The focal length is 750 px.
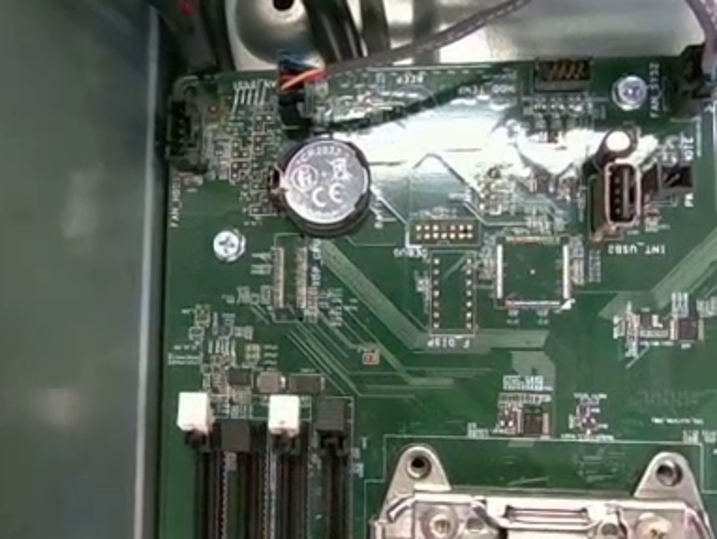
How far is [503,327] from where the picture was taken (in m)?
0.176

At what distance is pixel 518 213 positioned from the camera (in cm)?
18.0

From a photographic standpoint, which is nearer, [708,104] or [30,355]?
[30,355]

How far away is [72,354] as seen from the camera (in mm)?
138

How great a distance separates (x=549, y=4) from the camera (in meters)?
0.198

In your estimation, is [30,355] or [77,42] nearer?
[30,355]

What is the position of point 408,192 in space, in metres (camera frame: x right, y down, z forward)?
(0.012, -0.018, 0.182)

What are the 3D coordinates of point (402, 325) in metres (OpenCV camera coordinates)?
(0.010, 0.014, 0.178)

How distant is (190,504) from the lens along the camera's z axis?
0.174 m

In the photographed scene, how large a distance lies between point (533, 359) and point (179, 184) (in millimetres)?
96

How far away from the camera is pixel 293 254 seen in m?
0.182

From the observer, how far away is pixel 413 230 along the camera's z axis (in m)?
0.181

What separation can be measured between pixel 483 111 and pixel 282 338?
0.073 m

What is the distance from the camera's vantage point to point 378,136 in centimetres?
18.5

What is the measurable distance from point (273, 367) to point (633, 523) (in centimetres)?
8.9

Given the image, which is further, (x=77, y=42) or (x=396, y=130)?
(x=396, y=130)

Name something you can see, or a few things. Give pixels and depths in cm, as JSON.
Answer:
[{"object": "cpu cover", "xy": [530, 532], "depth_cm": 16.3}, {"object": "coin battery", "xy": [321, 184], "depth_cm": 17.8}]

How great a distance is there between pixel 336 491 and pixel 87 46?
0.110m
